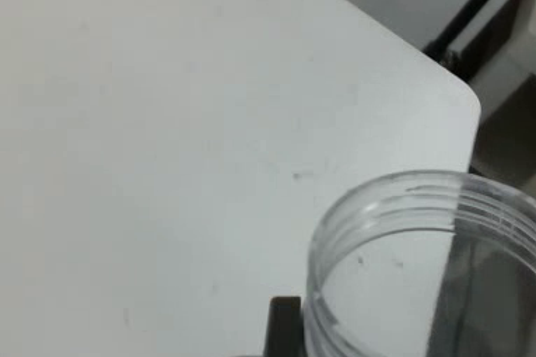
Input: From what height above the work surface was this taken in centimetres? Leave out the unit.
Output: 44.5
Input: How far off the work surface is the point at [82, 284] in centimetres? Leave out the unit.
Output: 0.0
